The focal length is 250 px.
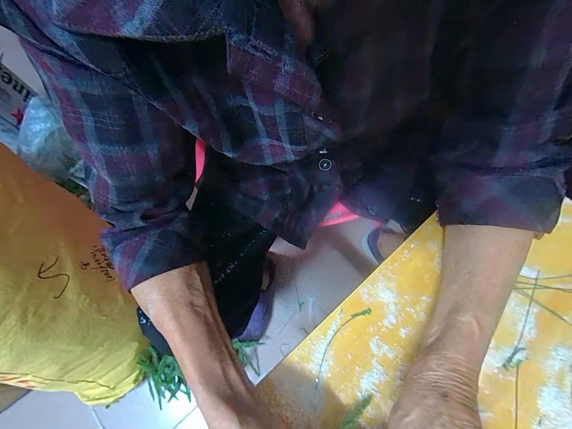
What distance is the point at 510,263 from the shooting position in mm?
209

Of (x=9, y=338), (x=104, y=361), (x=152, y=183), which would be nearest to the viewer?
(x=152, y=183)

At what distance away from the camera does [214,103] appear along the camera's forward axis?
0.696 ft

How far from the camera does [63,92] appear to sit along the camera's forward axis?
0.586 feet

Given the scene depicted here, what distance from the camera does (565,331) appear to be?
0.242 meters

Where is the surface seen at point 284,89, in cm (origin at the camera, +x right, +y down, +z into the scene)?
(-0.1, -7.7, 15.7)

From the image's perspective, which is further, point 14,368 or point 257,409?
point 14,368

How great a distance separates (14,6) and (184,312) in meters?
0.218

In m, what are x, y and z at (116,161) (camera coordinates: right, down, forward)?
(-0.140, -0.044, 0.211)

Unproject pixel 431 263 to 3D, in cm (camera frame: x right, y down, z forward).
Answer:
(15.3, 5.1, 26.7)

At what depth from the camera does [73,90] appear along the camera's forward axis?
0.176 meters

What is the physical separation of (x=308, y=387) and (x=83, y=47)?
295 mm

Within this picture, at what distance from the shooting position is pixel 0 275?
13.80 inches

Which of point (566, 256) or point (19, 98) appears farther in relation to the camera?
point (19, 98)

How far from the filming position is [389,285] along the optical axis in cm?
25.9

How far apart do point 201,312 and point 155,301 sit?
4.2 centimetres

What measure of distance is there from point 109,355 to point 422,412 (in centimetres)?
61.7

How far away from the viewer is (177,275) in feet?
0.795

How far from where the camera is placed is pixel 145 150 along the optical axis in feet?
0.690

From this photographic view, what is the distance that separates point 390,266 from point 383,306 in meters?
0.041

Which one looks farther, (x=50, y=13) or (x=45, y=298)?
(x=45, y=298)

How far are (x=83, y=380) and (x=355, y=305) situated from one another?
24.80 inches

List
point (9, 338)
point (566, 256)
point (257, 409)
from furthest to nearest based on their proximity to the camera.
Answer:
point (9, 338) > point (566, 256) > point (257, 409)
